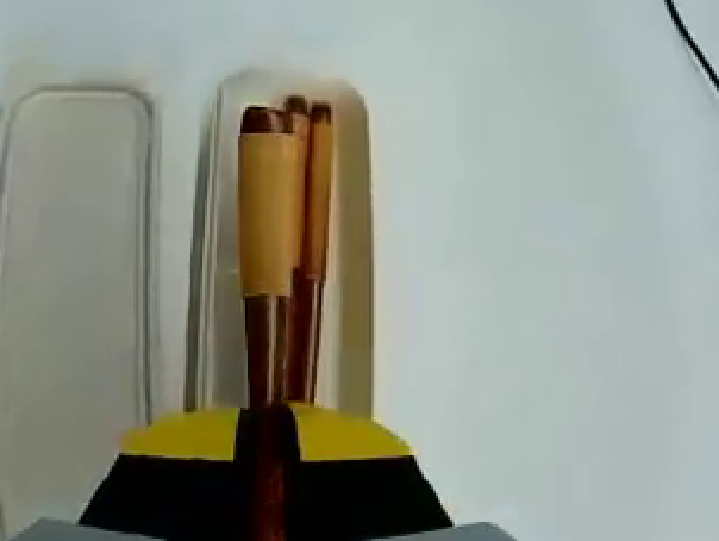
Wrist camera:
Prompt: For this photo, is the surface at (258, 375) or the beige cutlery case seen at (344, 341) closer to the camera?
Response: The surface at (258, 375) is in front.

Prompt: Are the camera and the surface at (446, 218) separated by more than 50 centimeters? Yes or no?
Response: no

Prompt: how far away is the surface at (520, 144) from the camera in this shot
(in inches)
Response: Somewhere near 8.9 inches.

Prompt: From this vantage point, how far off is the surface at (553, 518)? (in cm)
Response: Looks like 19.9 centimeters.

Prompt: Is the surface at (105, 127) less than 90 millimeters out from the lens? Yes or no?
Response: no

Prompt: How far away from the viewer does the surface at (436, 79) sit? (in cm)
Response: The camera is 21.4 centimeters from the surface at (436, 79).

